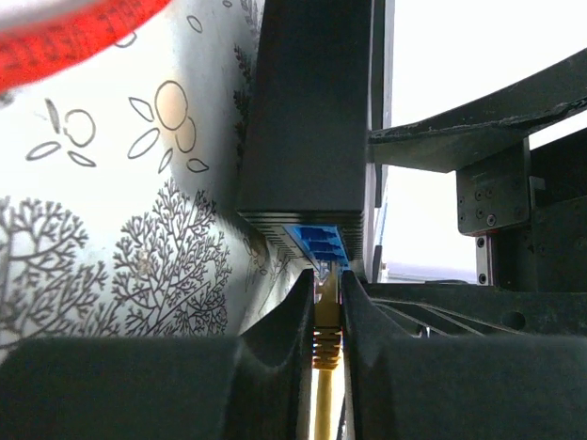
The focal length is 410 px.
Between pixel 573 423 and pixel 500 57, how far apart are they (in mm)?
697

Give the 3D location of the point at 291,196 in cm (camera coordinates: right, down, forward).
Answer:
(0.0, -0.5, 8.8)

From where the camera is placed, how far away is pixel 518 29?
1.864 ft

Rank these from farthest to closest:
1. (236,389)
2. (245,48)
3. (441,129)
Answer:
(441,129)
(245,48)
(236,389)

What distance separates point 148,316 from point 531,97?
169 mm

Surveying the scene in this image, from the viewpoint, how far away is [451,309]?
163mm

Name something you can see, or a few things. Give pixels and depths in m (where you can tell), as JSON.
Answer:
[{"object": "yellow plug", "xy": [327, 313]}, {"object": "switch", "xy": [311, 116], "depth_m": 0.092}, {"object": "red cable", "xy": [39, 40]}]

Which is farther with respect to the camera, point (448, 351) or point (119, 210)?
point (119, 210)

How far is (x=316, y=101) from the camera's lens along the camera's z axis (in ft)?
0.306

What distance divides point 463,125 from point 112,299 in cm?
16.2

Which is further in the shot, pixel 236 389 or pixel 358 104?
pixel 358 104

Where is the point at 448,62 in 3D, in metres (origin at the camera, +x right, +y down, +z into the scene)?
(0.246, -0.250, 0.619)

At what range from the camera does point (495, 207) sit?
7.82 inches

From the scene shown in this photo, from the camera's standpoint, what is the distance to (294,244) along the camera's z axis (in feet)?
0.418

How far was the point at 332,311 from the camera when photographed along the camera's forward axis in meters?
0.113

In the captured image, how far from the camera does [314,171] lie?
89 millimetres

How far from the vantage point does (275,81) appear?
0.096m

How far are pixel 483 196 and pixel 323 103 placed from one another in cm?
15.0
